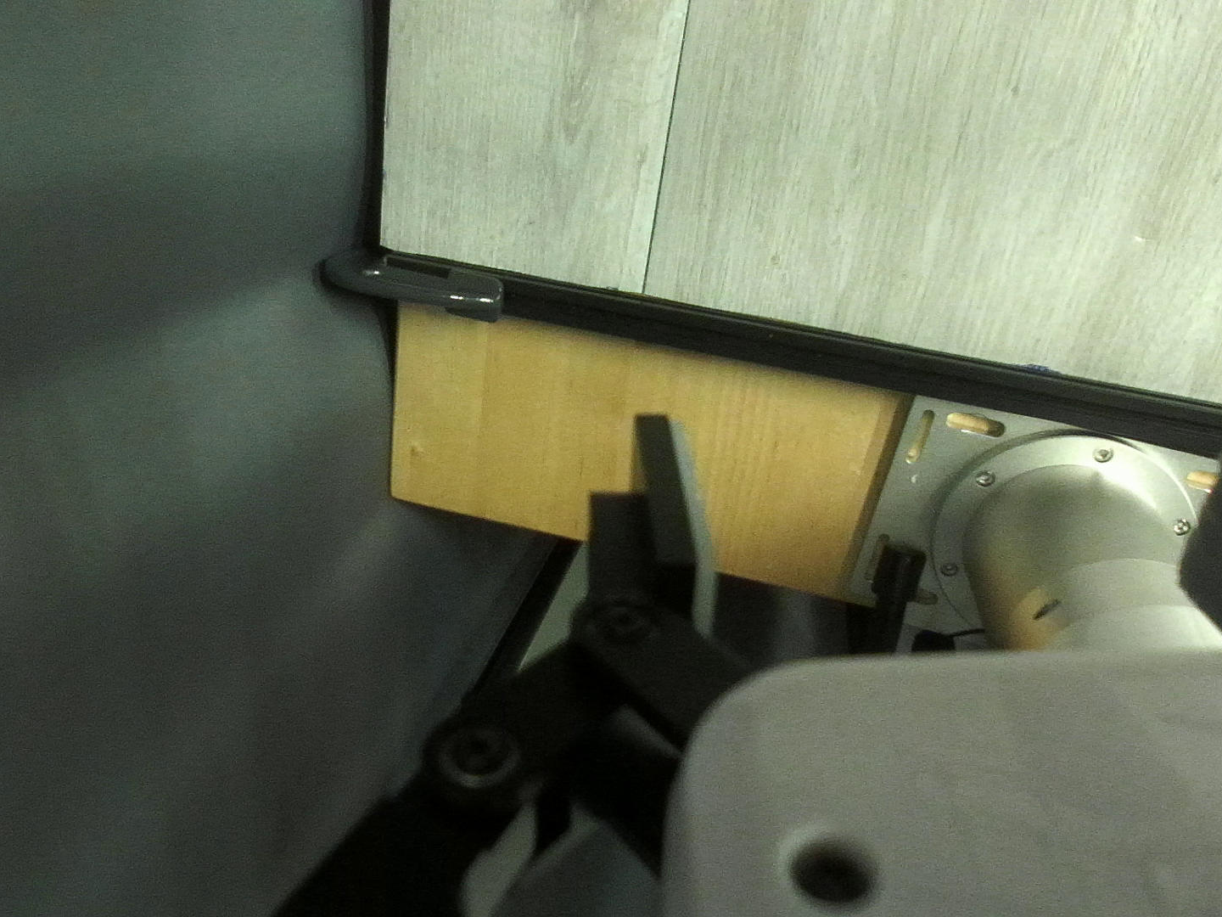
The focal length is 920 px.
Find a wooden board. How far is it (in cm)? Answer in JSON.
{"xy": [522, 393], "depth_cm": 54.6}
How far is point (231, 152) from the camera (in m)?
0.41
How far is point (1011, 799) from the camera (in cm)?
6.9
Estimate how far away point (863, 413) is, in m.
0.50
